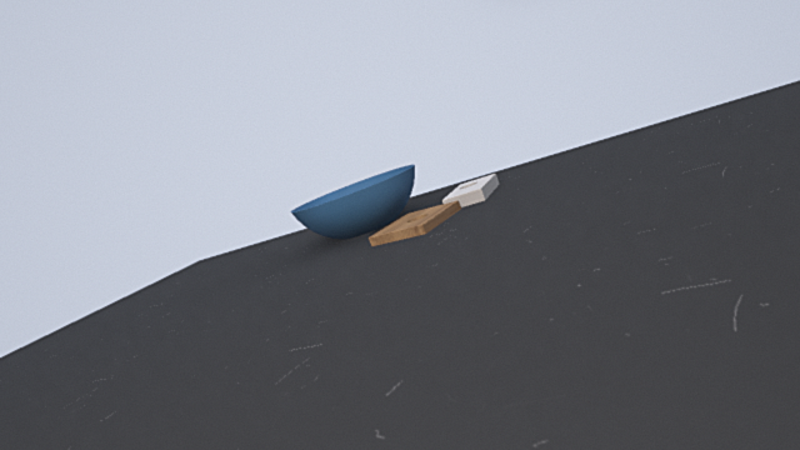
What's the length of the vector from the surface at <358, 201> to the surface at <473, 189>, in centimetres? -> 13.4 cm.
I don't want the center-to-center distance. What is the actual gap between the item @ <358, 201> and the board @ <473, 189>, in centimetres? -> 5.5 cm.
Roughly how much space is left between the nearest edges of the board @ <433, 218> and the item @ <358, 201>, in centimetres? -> 2.7 cm.
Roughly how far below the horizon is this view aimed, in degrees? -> 9°.
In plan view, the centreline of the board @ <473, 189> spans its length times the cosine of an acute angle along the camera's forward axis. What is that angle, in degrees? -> 25°.
